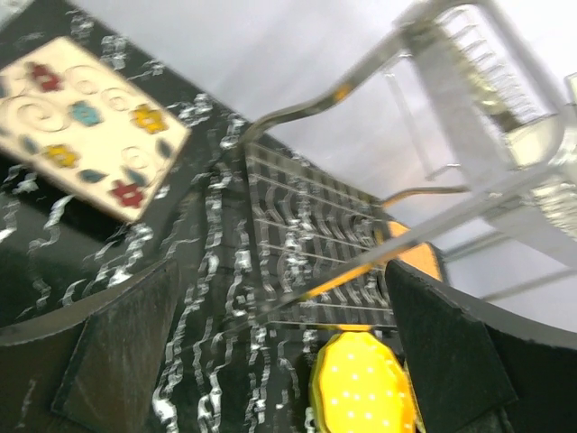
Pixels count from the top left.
Q1. How far do you reckon the point at [221, 399] is from the point at [168, 280]? Give it in metres. A rough figure will do.
A1. 0.35

Q2. Determine the distance from the point at [20, 140] to the point at [309, 174]. Give it in metres. A rough figure will do.
A2. 0.46

Q3. Is the point at [221, 399] further back in the scene than the point at [168, 280]? True or false?
A3. true

Q4. Depth reading at the point at [486, 330]? Give it in metres. A rough figure will do.
A4. 0.08

Q5. Give the depth of the point at [20, 140] relative to the camera. Give it in metres. A rough figure will do.
A5. 0.37

Q6. distance the point at [59, 391] and the point at [41, 161]
Give it in metres. A rough figure will do.
A6. 0.39

Q7. Distance to the point at [41, 161] exceeds distance to the point at [59, 391] by how much? Give it in metres. A rough figure will do.
A7. 0.30

